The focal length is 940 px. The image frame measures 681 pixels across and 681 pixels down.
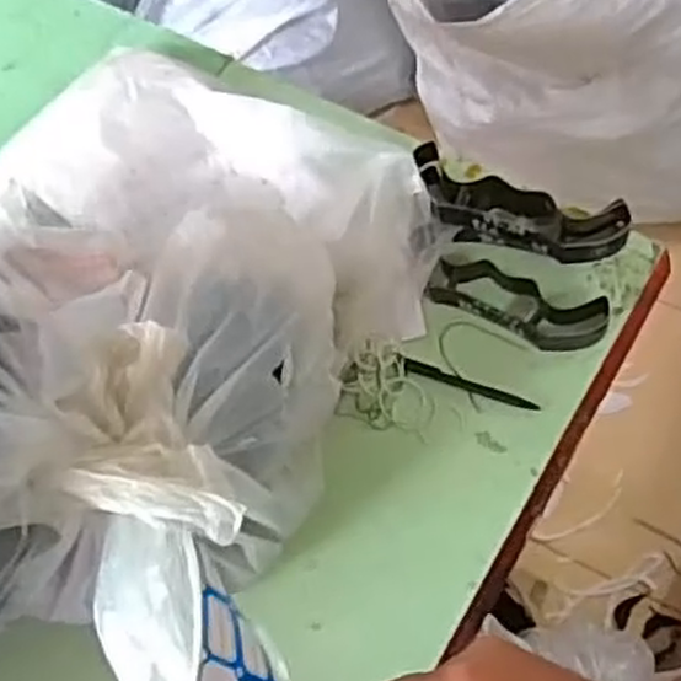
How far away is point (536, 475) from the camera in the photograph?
31.36 inches

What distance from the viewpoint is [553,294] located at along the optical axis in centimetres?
87.5

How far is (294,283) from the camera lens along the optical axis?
0.801 meters

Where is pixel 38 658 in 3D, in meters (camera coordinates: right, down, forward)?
(-0.240, 0.261, 0.853)

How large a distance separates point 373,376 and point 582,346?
190mm

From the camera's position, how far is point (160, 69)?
100.9cm

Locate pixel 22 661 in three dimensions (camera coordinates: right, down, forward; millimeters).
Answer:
(-250, 262, 847)

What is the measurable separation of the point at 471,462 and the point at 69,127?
527mm

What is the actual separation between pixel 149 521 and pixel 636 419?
1137mm

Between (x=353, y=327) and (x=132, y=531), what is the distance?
1.121 feet

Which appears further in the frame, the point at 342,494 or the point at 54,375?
the point at 342,494

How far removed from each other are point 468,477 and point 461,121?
0.991m

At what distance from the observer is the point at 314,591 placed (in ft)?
2.587

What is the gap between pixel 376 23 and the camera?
72.51 inches

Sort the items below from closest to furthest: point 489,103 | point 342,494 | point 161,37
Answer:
point 342,494 → point 161,37 → point 489,103

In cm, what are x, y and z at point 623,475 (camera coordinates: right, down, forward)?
(47.8, 22.8, 154.0)

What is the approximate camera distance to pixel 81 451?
594 millimetres

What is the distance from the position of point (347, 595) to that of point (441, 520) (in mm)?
97

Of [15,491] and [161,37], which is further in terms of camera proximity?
[161,37]

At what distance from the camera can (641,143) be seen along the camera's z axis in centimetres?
150.9

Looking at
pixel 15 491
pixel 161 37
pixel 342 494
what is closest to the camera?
pixel 15 491

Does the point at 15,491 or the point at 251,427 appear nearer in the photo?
the point at 15,491

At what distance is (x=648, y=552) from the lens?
4.841 feet
